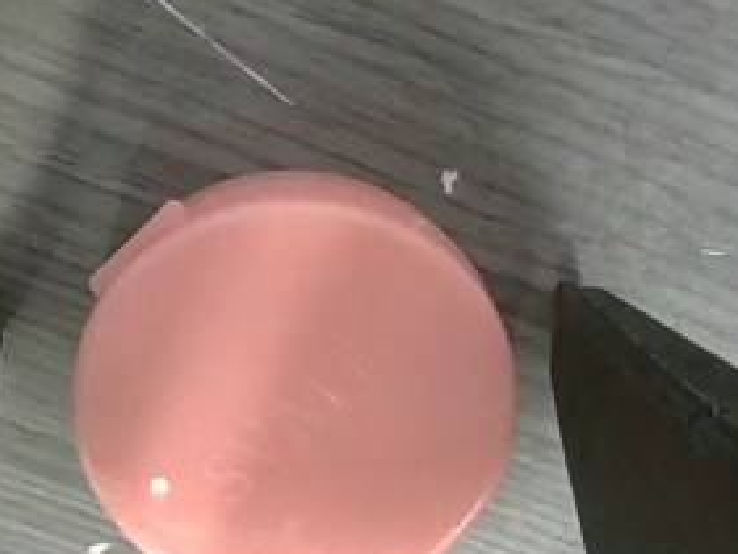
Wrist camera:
1. dist the surface at [200, 410] to the surface at [573, 437]? Reply in plain English.
They're about 45 mm apart.
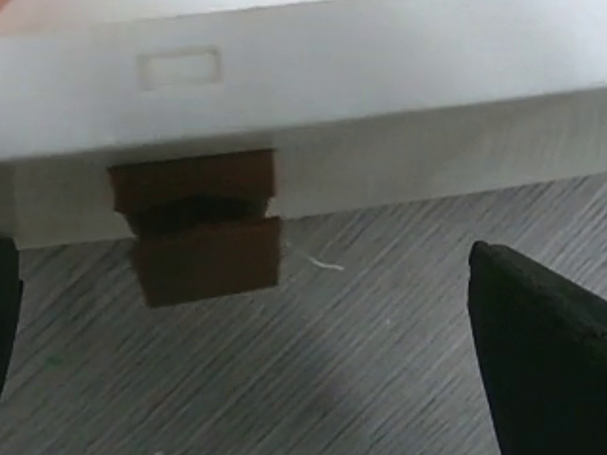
2. dist the surface at [296, 141] to the surface at [74, 287]? Reply in plain English.
They're about 143 mm apart.
